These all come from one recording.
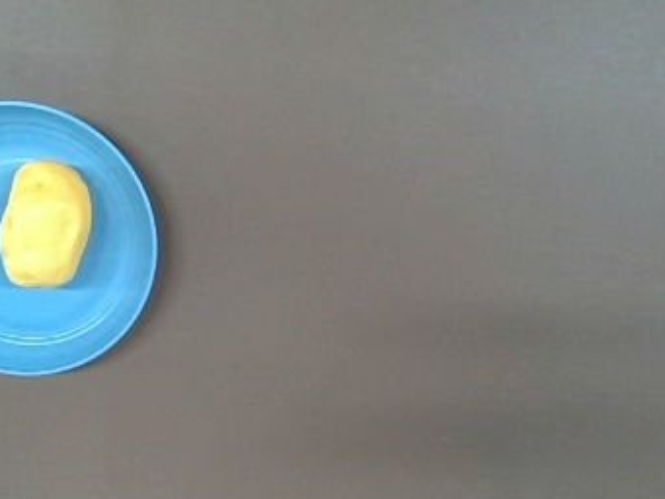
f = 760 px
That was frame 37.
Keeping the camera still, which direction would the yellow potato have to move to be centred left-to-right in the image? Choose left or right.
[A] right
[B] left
A
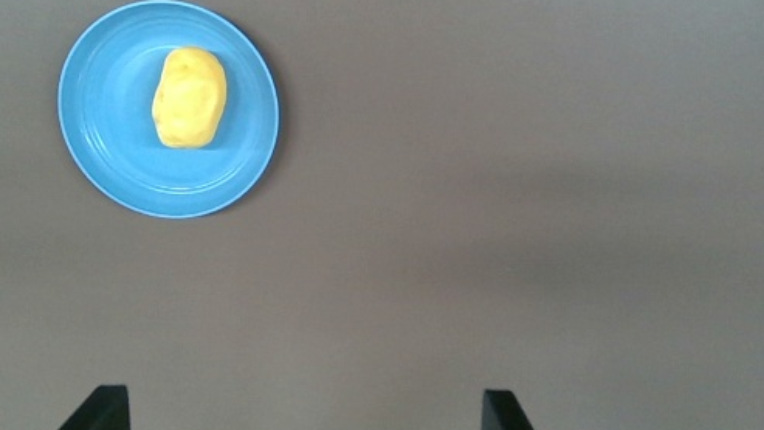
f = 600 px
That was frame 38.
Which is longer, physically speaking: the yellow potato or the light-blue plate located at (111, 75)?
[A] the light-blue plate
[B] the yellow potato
A
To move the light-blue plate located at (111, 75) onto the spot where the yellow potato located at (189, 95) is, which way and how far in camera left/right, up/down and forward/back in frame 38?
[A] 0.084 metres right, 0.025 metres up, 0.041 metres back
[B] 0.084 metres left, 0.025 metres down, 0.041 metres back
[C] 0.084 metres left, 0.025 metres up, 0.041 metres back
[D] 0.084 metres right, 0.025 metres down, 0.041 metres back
D
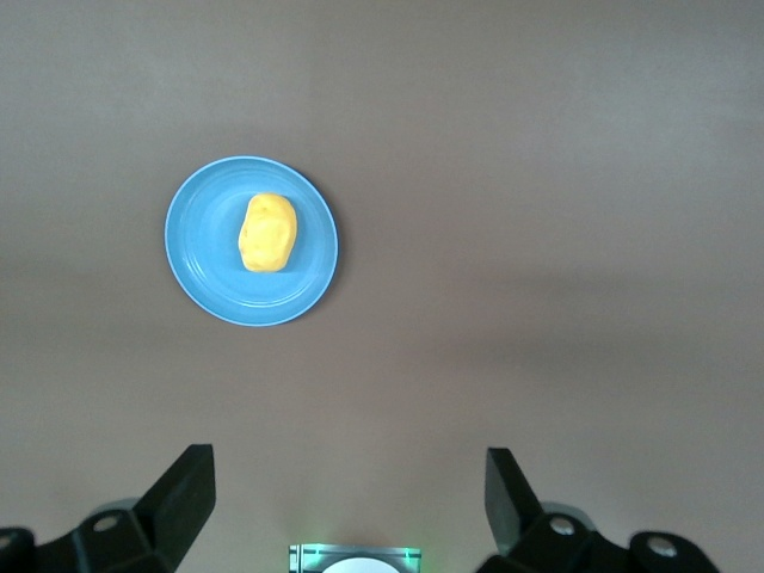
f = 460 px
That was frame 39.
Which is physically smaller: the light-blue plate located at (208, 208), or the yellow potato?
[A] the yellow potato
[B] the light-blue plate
A
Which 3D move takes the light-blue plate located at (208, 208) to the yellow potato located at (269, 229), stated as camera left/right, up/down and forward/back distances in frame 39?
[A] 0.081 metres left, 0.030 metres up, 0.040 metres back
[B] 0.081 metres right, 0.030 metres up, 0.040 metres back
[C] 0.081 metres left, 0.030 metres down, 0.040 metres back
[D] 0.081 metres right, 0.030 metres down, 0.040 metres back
D
